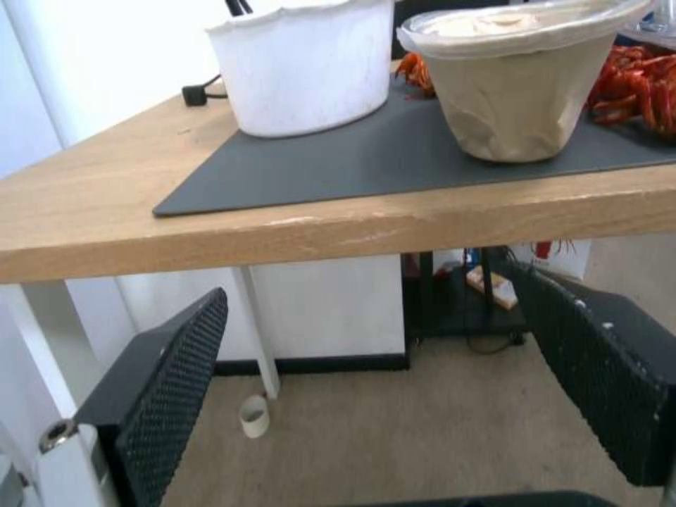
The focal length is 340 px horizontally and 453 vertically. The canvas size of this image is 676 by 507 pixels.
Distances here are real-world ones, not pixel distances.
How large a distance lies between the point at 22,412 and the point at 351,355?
33.84 inches

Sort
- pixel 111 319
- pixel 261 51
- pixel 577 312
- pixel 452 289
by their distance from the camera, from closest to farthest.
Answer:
pixel 577 312
pixel 261 51
pixel 111 319
pixel 452 289

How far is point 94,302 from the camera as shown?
101.0 cm

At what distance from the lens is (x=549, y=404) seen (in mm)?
976

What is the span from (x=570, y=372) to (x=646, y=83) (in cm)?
22.4

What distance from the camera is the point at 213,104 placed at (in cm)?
59.1

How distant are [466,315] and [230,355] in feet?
2.71

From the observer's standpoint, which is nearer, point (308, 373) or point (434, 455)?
point (434, 455)

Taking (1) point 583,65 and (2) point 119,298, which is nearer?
(1) point 583,65

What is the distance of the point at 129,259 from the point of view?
0.24 m

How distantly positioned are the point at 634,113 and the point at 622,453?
24.4 centimetres

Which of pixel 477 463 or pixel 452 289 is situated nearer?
pixel 477 463

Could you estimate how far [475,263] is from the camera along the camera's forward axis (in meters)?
1.32

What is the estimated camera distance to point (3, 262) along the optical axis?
25.4cm

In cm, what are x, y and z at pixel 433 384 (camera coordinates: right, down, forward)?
(30.1, 30.0, 107.4)

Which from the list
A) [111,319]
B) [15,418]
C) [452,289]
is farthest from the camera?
[452,289]

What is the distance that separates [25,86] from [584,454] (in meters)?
1.54

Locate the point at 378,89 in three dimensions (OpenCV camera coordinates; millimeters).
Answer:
(44, -135, 366)

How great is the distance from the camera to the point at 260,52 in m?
0.31

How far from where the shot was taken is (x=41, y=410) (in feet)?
2.73

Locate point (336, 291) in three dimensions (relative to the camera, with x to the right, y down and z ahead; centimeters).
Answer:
(-0.5, 8.1, 106.0)

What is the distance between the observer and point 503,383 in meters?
1.04

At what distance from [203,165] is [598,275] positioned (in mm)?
1483
